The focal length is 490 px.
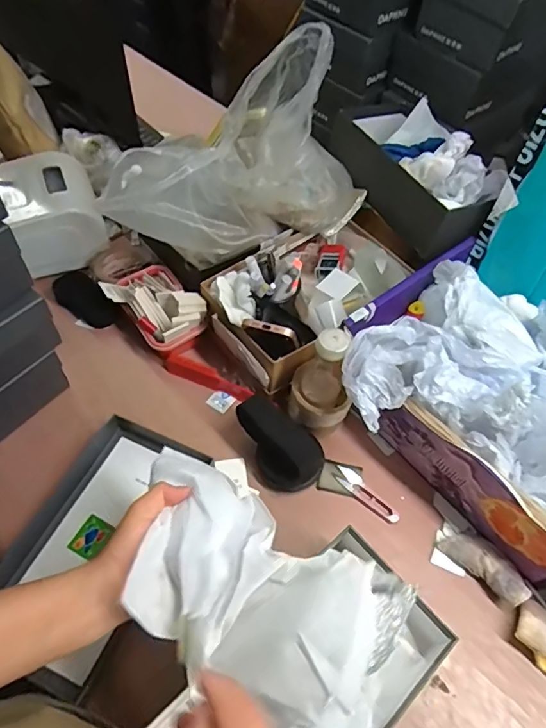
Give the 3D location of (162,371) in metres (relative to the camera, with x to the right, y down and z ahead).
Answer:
(-0.175, 0.012, 0.770)

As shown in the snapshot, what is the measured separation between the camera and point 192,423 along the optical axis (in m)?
0.721

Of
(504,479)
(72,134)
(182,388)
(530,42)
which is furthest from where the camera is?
(72,134)

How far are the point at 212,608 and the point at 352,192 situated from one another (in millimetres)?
686

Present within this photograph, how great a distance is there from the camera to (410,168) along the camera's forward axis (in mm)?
758

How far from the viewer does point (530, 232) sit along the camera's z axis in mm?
689

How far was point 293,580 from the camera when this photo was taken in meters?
0.402

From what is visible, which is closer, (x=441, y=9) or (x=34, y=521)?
(x=34, y=521)

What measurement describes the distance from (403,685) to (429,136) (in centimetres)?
82.2

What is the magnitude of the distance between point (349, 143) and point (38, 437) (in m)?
0.737

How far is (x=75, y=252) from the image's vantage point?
2.757ft

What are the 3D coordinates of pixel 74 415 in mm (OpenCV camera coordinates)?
(-300, 78, 732)

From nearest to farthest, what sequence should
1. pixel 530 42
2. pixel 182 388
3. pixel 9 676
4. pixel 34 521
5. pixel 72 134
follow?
1. pixel 9 676
2. pixel 34 521
3. pixel 182 388
4. pixel 530 42
5. pixel 72 134

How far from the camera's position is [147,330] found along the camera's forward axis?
751mm

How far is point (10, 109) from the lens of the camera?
83.0 centimetres

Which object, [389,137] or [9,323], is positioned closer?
[9,323]

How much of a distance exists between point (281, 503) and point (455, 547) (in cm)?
23.2

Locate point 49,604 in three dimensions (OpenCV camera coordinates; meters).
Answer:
(-0.168, 0.181, 0.366)

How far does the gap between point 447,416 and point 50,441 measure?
0.554m

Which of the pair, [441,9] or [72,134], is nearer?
[441,9]

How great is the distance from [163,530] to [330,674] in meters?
0.176

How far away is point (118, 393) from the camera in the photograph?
756 millimetres

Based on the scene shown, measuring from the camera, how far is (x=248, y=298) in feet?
2.417
